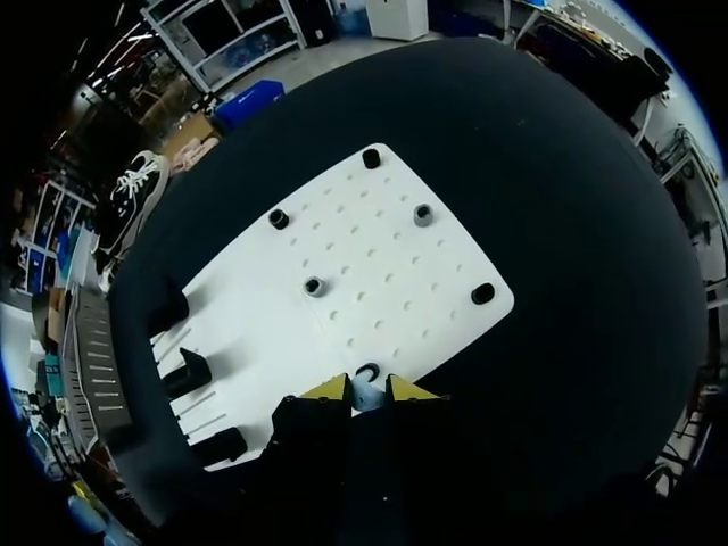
Could you estimate how far the surface at (175,193) is from the camera? Give it in inches. Number only. -> 8.7
By what amount is the surface at (267,222) deeper than the white earbud located at (364,394)? Give it in inches. Number only. -> 2.6
What's the as-the-crow-flies distance from the white earbud located at (364,394) to the surface at (261,278)? Give it in inches. Number only. -> 4.3
Compute the depth of the surface at (179,242) in camera coordinates. Give it in inches. Number only. -> 7.8
From where the camera stands, is the surface at (419,238) or the surface at (233,201) closer? -> surface at (419,238)
Give the depth of the surface at (423,145) relative to the camera. Give it in inches. Number only. -> 6.7
